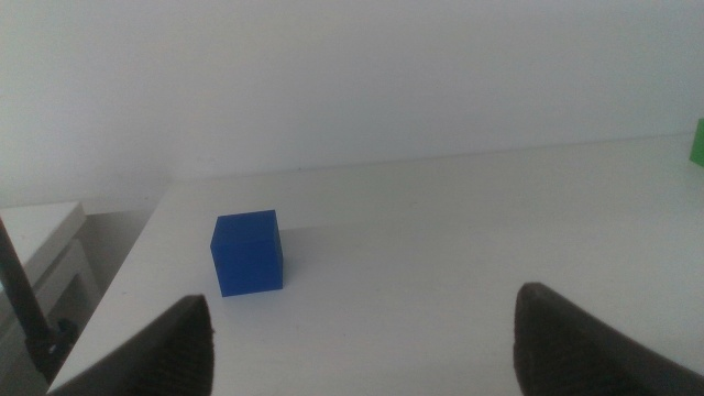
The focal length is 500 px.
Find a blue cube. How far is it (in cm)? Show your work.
Position in the image: (248, 253)
Opposite edges: (241, 214), (252, 292)
Span in the image = sqrt((252 - 241)**2 + (292 - 214)**2) = 79 px
Actual span ~ 6.8 cm
Distance = focal length * actual span / span in the image = 500 * 6.8 / 79 = 43.0 cm
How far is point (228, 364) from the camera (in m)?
0.348
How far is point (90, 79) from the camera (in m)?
0.582
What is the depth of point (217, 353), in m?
0.359
